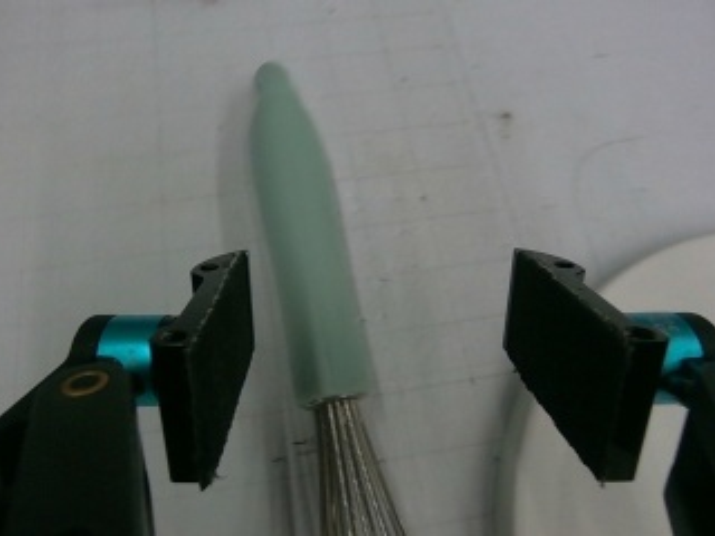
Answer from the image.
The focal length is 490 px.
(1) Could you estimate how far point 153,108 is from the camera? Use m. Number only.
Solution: 0.185
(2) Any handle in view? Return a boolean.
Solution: True
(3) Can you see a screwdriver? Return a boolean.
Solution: False
